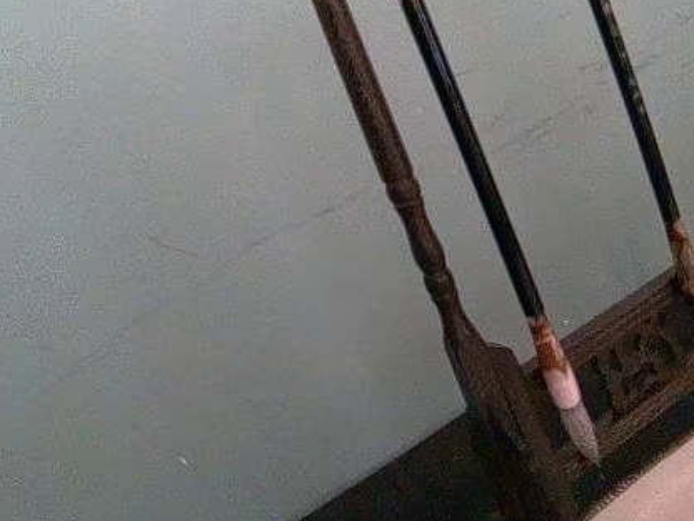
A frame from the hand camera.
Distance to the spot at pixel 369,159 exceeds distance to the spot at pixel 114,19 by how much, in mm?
60
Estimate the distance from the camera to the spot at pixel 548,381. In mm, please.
296
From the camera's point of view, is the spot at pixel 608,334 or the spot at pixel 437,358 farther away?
spot at pixel 437,358
